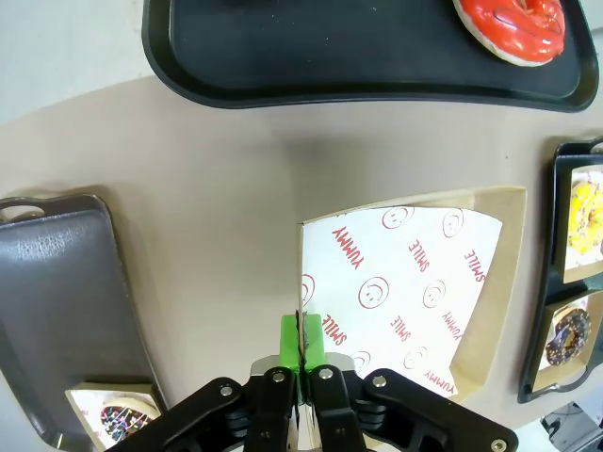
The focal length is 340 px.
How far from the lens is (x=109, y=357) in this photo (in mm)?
350

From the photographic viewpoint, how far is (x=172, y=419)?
0.080 meters

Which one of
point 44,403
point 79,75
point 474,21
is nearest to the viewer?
point 474,21

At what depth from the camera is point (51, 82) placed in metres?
0.277

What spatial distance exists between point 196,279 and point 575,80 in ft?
1.745

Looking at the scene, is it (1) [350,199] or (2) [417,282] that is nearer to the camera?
(2) [417,282]

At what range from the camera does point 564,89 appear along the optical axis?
0.315m

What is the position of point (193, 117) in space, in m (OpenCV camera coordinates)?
(-0.101, -0.107, 0.301)

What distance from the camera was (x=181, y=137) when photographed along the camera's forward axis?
0.305 metres

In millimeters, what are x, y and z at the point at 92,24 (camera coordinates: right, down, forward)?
(-222, -220, 268)

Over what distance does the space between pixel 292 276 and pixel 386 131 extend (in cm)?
17.2

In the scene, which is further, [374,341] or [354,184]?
[354,184]

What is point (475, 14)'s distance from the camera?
244mm

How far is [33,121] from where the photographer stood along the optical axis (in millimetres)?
284

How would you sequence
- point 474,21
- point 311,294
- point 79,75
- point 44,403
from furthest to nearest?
point 44,403 → point 79,75 → point 474,21 → point 311,294

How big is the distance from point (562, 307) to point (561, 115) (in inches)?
9.82

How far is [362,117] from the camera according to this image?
12.28 inches

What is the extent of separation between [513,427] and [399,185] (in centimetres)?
49.9

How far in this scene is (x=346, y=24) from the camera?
287mm

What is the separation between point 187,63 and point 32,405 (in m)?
0.545

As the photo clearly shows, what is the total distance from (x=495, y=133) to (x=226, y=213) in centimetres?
29.9

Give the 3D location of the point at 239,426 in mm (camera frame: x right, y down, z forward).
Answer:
(-18, 59, 91)
